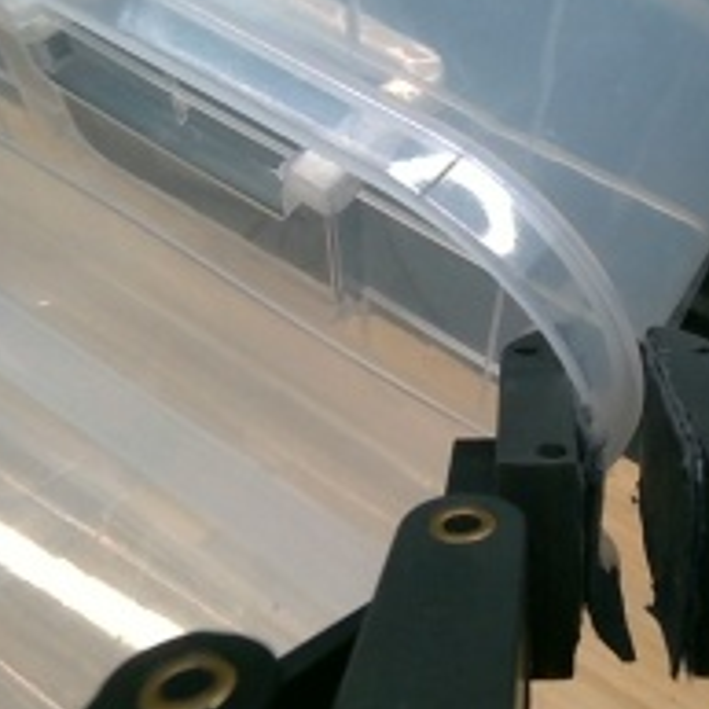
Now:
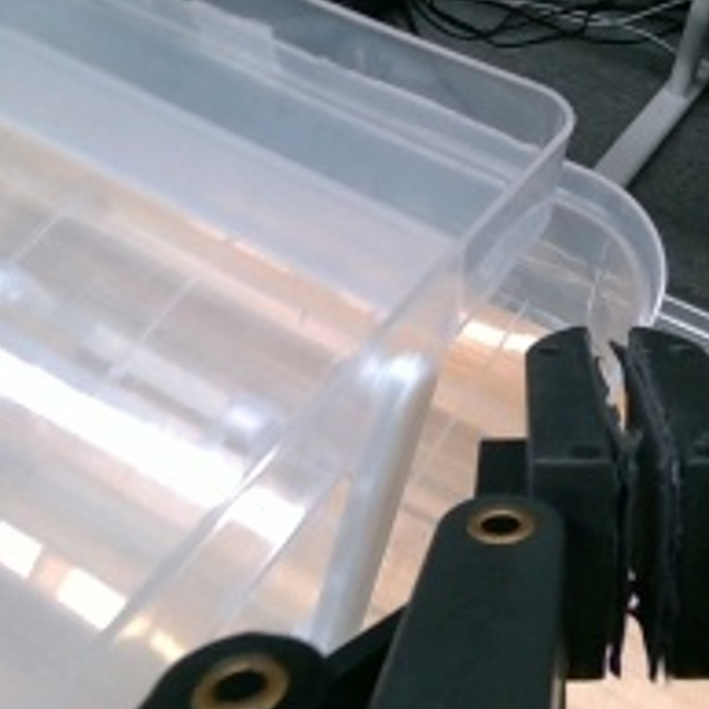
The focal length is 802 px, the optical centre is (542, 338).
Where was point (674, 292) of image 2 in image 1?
hidden
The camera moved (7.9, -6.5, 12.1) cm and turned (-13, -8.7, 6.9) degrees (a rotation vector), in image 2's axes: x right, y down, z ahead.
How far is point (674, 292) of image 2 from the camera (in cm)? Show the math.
In image 1: hidden, so can't triangulate
Estimated depth ≈ 131.8 cm
